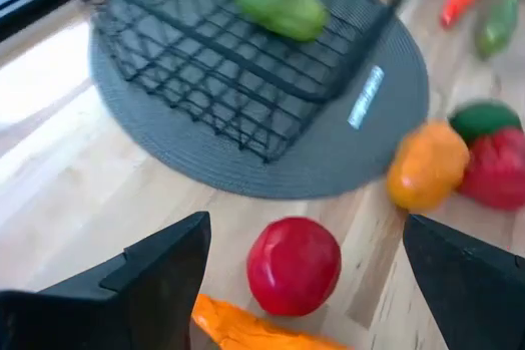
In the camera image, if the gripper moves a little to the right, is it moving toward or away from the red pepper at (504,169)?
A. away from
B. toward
B
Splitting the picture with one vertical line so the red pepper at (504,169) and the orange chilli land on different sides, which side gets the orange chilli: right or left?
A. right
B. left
B
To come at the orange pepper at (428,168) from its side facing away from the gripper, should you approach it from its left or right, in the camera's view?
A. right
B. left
A
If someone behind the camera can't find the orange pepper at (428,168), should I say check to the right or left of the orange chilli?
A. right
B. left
A
